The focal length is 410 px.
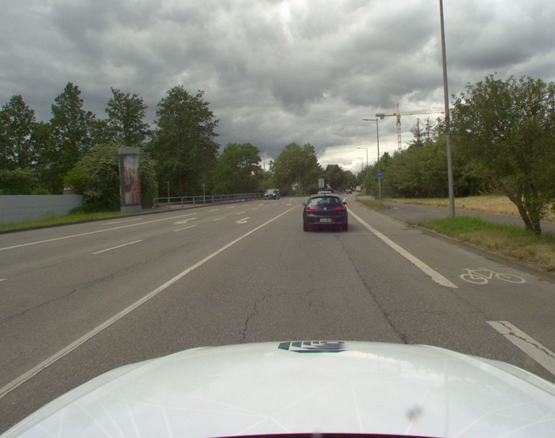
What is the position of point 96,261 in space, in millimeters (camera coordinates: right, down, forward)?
(-4130, 941, 9797)

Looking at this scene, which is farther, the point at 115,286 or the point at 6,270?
the point at 6,270

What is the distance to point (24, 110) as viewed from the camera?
57991 mm

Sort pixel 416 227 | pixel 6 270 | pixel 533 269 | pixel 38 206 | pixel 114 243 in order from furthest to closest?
1. pixel 38 206
2. pixel 416 227
3. pixel 114 243
4. pixel 6 270
5. pixel 533 269

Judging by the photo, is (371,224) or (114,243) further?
(371,224)

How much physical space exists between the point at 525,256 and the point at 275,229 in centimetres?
1062

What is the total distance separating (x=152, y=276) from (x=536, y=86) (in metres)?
8.24

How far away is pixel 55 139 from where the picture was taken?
5401 cm

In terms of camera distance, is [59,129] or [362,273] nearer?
[362,273]

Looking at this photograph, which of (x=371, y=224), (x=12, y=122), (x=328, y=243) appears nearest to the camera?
(x=328, y=243)

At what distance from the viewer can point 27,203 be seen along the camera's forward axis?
27.2 metres

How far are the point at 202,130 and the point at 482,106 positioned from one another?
51399 millimetres

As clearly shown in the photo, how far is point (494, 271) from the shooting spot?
7.20 m

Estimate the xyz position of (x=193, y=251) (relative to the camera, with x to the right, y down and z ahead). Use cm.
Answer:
(-221, 81, 1116)

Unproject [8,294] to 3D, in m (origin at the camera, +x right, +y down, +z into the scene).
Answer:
(-4.23, 1.15, 6.88)

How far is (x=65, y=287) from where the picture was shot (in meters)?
7.17

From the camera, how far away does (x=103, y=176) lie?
34538 millimetres

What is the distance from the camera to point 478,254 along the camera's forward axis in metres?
9.14

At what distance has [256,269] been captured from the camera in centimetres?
829

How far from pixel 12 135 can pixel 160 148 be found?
65.5 feet

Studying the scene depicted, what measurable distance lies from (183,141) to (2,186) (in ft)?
63.2

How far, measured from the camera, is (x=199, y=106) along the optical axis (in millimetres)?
53158

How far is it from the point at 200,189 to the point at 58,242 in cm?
4704
